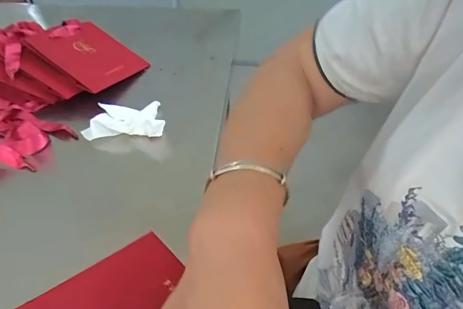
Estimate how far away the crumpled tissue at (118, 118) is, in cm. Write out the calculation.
Edge pixels: (80, 132), (164, 128)
True size ≈ 11.3 cm
Size in the image = sqrt((164 - 80)^2 + (132 - 128)^2) = 84 px
Focal length ≈ 370 px
Depth = focal length * true size / size in the image = 370 * 11.3 / 84 = 49.8 cm
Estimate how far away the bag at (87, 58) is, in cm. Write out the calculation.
Edge pixels: (25, 39), (149, 65)
True size ≈ 20.4 cm
Size in the image = sqrt((149 - 25)^2 + (65 - 39)^2) = 127 px
Depth = focal length * true size / size in the image = 370 * 20.4 / 127 = 59.4 cm
